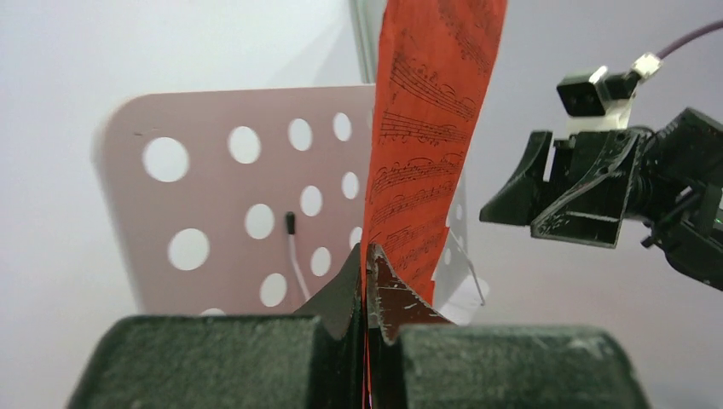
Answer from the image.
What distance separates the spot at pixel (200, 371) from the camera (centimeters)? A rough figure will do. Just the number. 3
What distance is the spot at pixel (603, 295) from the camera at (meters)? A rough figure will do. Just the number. 0.76
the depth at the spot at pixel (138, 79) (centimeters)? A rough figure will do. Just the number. 53
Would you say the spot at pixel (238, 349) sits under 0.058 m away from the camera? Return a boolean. true
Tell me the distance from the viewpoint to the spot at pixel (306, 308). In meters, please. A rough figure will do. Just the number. 0.08
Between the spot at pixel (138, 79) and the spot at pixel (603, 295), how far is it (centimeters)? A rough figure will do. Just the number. 93
